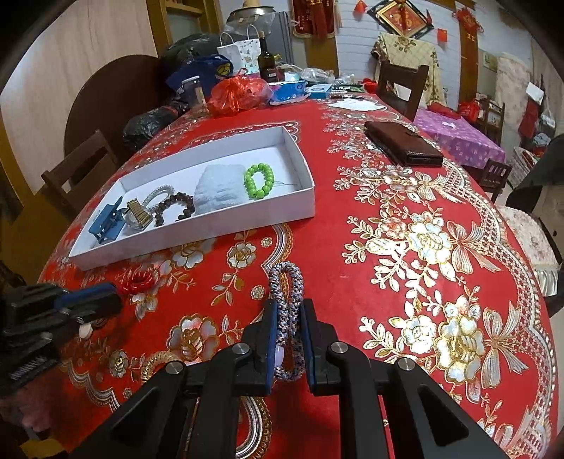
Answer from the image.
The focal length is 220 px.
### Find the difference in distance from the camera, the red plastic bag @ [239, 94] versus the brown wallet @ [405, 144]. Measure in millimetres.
300 mm.

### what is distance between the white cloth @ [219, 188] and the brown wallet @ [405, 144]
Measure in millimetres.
277 mm.

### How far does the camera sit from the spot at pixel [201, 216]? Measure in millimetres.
183 mm.

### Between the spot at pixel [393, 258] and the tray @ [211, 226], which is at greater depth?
The tray @ [211, 226].

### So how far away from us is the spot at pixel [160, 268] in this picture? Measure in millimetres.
194 mm.

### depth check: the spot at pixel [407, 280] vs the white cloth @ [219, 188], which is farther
The white cloth @ [219, 188].

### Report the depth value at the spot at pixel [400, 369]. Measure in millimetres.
62 mm.

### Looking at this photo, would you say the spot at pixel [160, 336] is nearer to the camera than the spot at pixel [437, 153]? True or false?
True.

